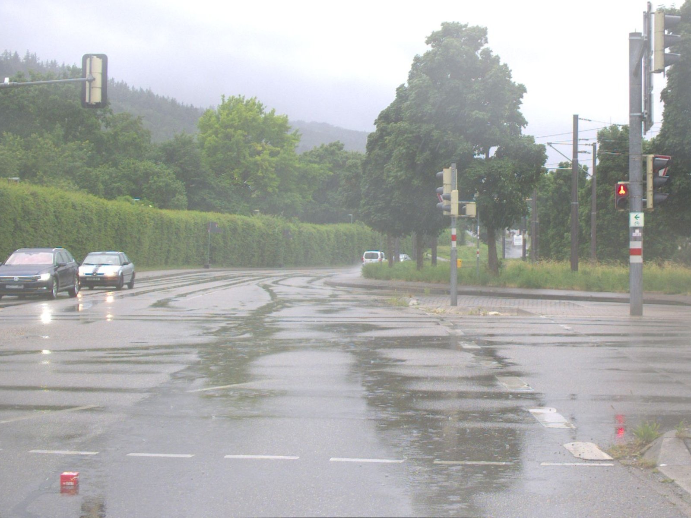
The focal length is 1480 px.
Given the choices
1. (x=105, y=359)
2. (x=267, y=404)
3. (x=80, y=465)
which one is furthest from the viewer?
(x=105, y=359)

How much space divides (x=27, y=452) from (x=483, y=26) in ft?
150

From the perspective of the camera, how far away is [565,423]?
39.9 ft

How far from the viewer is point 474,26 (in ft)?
178

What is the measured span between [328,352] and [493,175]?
32.8 metres

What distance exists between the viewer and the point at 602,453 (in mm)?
10561

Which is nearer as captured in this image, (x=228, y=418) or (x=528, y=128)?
(x=228, y=418)

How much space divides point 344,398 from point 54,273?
95.3 ft

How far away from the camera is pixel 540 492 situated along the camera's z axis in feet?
29.2

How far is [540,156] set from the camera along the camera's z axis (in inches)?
2105

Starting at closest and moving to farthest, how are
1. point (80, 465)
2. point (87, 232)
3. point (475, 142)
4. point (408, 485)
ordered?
point (408, 485) < point (80, 465) < point (475, 142) < point (87, 232)

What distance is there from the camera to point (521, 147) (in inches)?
2162

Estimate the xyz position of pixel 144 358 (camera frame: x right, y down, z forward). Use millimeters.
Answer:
(-2555, 1265, 18862)

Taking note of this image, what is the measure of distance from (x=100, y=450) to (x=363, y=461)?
2.00 meters

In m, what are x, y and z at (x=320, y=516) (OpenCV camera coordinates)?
(-0.14, 1.40, 8.09)

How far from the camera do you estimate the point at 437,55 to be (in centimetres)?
5448

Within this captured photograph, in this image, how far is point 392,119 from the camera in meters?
64.9

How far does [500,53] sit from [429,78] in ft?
38.6

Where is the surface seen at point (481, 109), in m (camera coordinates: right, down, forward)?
(4.81, -5.24, 52.26)

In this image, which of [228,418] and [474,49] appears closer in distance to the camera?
[228,418]

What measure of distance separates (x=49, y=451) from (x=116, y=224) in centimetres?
7029

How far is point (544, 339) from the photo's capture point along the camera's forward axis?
75.0 ft

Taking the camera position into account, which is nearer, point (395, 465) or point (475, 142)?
point (395, 465)
